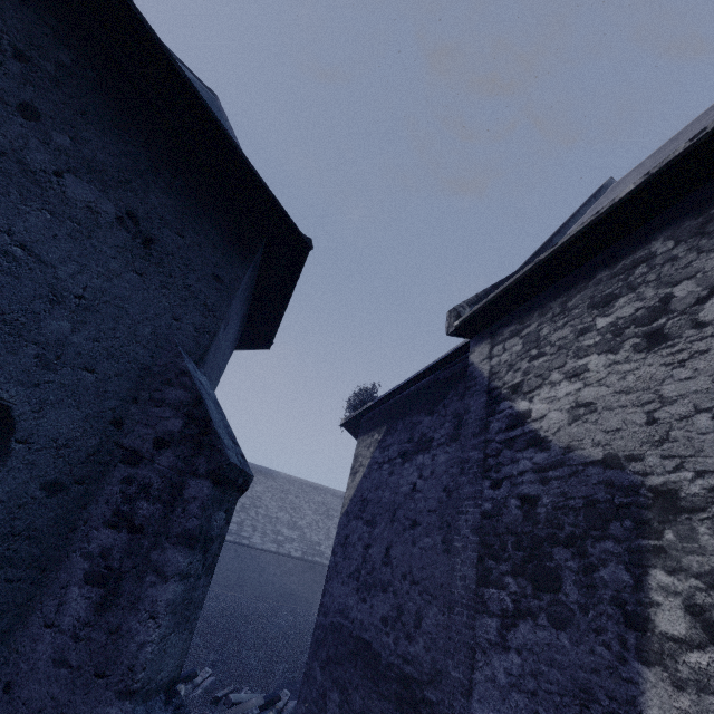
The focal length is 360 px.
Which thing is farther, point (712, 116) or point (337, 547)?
point (337, 547)

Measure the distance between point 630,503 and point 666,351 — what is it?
3.92ft

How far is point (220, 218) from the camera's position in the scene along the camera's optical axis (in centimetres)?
459

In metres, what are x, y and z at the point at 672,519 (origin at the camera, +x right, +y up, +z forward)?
(2.07, -1.07, 2.34)

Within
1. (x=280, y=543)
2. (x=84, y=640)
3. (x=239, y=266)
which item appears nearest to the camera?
(x=84, y=640)

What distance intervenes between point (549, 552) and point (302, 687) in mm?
7843

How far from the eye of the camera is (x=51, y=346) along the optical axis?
3002 mm

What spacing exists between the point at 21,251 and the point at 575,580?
509 centimetres

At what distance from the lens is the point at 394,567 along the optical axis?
6.33 m

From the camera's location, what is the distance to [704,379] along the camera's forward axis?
8.11 feet

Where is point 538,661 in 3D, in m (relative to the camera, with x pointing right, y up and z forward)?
(1.42, -2.38, 2.79)

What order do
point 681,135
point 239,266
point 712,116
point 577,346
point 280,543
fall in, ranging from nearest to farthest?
point 577,346
point 239,266
point 712,116
point 681,135
point 280,543

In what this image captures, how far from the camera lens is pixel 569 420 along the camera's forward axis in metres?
3.36

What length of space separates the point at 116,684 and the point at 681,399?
4475 millimetres

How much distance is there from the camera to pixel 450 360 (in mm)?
6902

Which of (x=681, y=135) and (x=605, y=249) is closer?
(x=605, y=249)

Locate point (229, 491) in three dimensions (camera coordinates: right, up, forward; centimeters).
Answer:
(-124, -130, 346)

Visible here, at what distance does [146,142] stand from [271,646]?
16.0 m

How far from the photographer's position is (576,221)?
796 centimetres

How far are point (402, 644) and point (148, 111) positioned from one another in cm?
778

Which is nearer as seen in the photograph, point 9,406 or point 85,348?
point 9,406

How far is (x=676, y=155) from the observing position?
2.87 metres

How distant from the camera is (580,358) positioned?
351 centimetres
